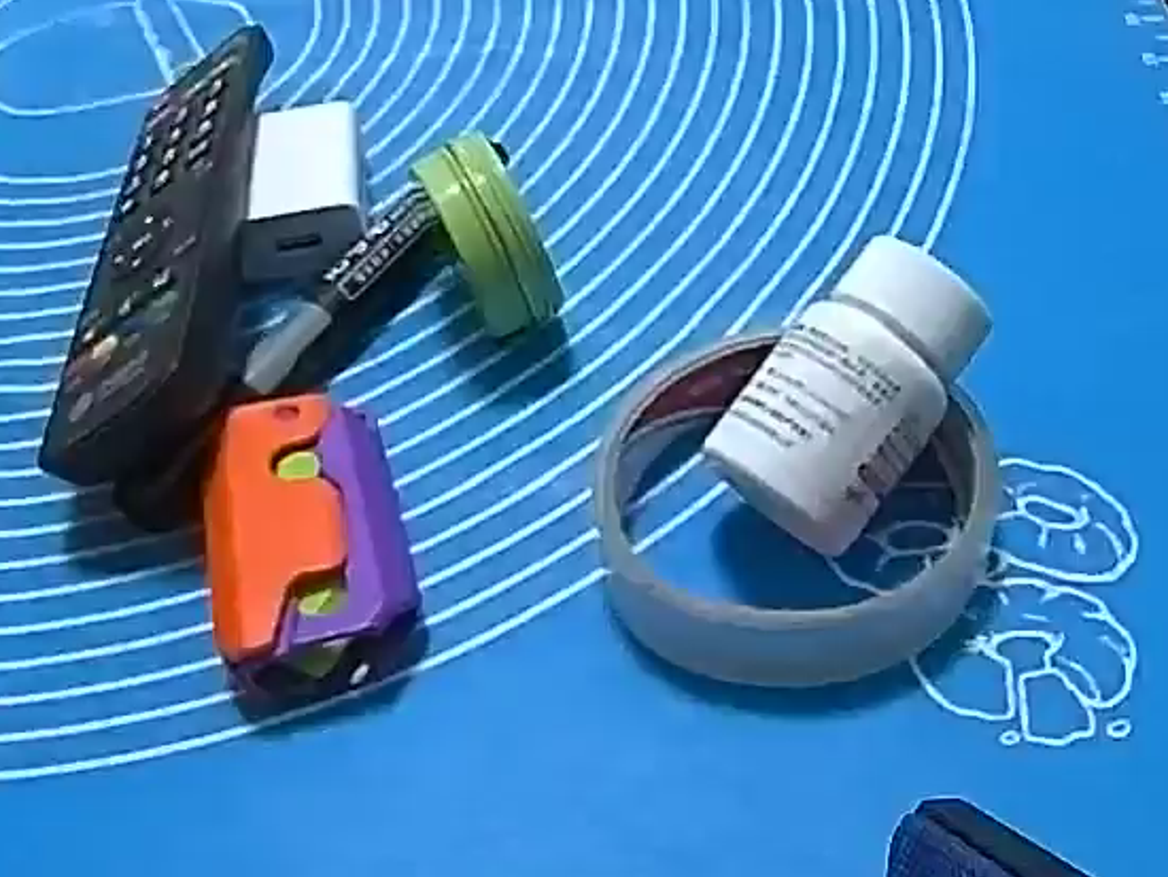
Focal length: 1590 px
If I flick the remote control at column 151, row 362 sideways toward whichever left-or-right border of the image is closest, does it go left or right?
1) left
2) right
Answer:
1) left
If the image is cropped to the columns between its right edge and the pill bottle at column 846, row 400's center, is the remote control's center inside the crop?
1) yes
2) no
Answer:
2) no
